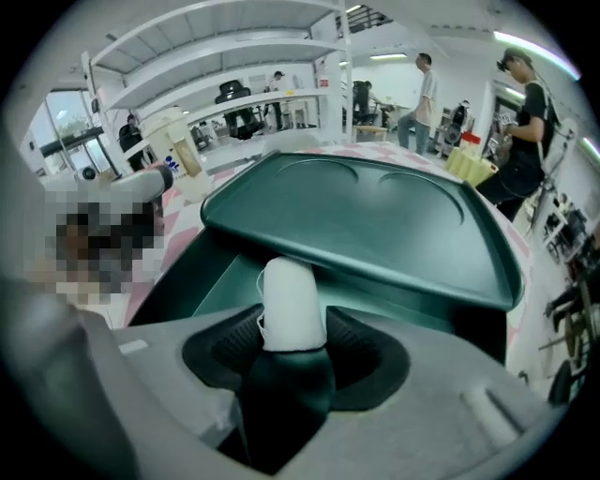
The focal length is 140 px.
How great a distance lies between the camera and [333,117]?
4.544 feet

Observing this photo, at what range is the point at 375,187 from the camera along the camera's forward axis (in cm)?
11.2

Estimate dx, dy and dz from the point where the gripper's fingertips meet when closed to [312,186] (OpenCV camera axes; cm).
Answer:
(2.0, -9.8, 1.4)

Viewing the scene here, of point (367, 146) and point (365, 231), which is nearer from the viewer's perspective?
point (365, 231)

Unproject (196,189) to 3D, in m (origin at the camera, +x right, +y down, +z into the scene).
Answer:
(-0.213, -0.099, 0.254)

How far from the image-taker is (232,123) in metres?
1.66

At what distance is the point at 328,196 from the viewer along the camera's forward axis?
0.11 metres

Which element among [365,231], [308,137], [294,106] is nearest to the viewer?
[365,231]

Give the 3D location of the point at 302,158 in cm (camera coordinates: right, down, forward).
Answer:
(0.6, -9.6, 16.2)

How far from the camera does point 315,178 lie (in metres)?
0.13

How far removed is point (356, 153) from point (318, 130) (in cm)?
151.6

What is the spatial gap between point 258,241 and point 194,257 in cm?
6.7

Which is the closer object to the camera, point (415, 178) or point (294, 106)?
point (415, 178)

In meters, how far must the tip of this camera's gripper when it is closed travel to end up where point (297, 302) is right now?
0.03

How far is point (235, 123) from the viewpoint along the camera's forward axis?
165.3 centimetres

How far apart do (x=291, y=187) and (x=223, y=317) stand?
0.357ft

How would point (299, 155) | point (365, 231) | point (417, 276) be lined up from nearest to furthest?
point (417, 276) → point (365, 231) → point (299, 155)

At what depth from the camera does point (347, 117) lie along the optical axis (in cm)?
107.9

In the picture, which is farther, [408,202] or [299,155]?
[299,155]

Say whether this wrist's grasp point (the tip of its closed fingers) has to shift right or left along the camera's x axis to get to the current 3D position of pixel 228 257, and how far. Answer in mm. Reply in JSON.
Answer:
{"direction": "left", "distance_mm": 69}

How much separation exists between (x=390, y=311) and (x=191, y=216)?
1.102ft

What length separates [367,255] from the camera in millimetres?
72

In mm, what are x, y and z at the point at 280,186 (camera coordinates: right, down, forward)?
(-15, -47, 125)

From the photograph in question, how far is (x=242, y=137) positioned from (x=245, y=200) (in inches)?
95.24

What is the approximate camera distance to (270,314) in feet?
0.28

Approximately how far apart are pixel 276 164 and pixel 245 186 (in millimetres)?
52

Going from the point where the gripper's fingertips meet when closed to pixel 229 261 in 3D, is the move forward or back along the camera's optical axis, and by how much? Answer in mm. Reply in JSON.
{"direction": "forward", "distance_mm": 42}
